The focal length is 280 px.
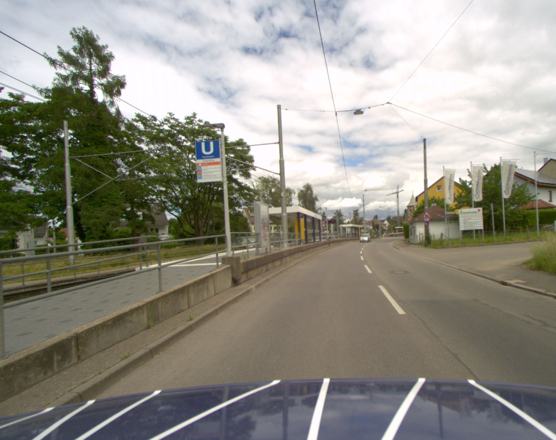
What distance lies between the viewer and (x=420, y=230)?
2933 centimetres

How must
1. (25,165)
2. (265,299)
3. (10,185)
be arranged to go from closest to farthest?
(265,299) < (10,185) < (25,165)

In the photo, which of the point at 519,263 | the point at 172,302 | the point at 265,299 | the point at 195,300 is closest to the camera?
the point at 172,302

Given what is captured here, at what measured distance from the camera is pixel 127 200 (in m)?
29.8

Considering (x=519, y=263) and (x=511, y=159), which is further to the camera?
(x=511, y=159)

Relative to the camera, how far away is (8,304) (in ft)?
36.0

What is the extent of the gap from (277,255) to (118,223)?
1676 cm

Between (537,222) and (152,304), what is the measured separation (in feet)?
122

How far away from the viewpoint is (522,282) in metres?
7.19

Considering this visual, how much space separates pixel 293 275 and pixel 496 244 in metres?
16.8

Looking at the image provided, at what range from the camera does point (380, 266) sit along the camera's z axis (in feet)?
45.0

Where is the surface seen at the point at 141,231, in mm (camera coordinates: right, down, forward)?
(-13203, 1237, 31340)

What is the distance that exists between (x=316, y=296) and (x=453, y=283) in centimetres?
477

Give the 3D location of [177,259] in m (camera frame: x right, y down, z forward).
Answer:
(-8.28, 3.50, 25.94)

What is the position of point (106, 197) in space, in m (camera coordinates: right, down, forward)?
(-12.91, -1.66, 24.99)

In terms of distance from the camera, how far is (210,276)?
7.35 metres

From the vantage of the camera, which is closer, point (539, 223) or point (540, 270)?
point (540, 270)

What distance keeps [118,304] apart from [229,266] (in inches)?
122

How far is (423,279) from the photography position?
9.19 metres

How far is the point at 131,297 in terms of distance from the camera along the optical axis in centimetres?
577

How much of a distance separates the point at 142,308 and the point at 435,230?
30902mm

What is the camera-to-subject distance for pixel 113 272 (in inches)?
738

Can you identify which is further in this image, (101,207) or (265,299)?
(101,207)
